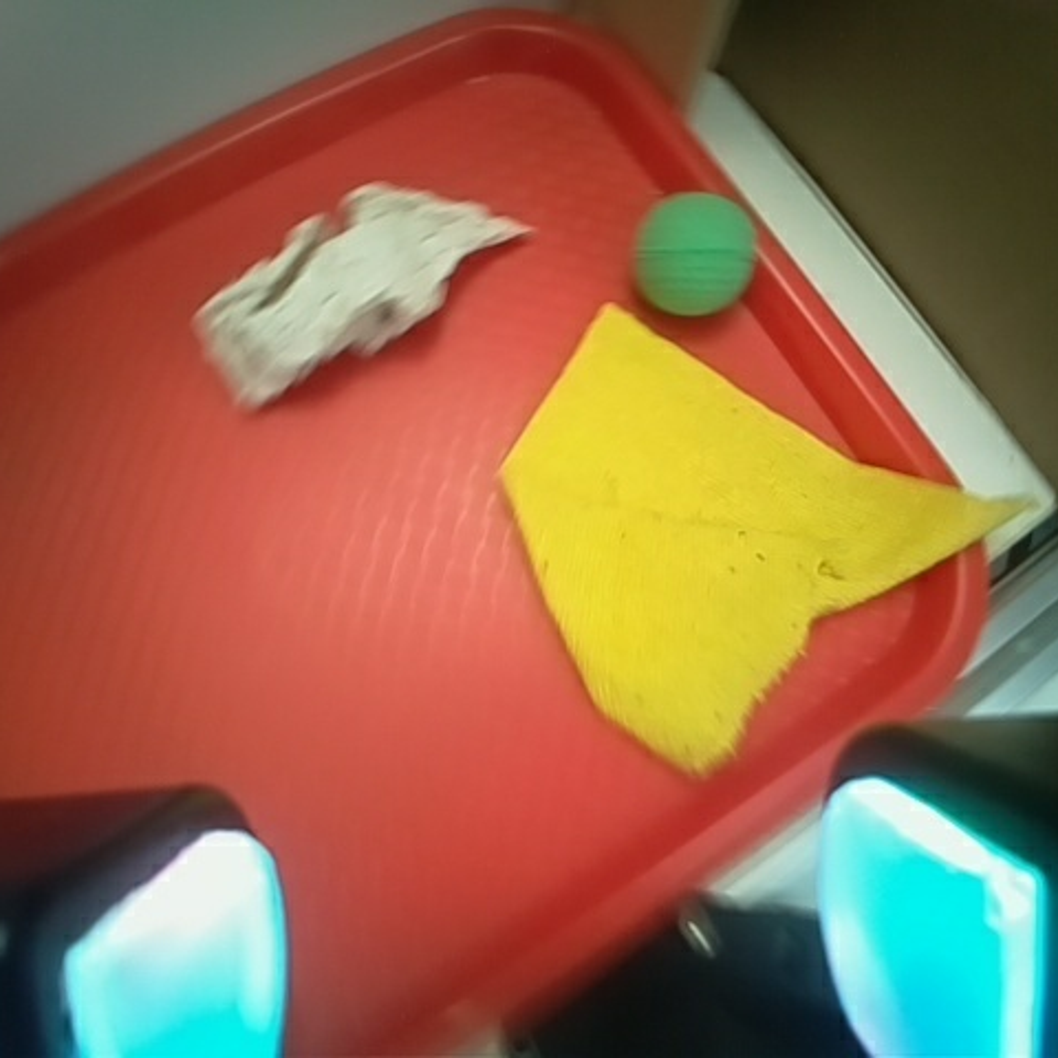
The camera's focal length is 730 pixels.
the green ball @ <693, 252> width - 4.2 centimeters.
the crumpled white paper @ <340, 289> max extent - 10.9 centimeters.
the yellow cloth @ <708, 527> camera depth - 24.9 centimeters.
